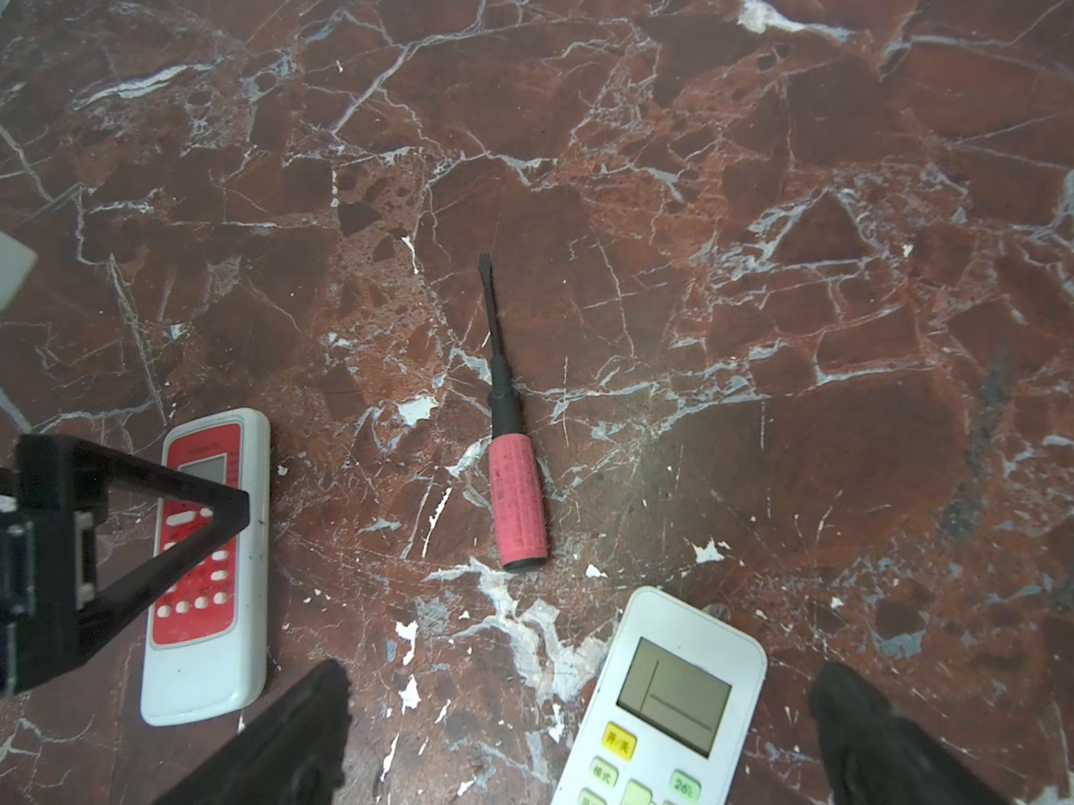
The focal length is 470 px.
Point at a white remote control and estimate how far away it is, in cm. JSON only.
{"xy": [658, 745], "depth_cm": 16.9}
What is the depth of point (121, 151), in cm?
34.5
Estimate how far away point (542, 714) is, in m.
0.194
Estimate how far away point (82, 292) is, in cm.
31.0
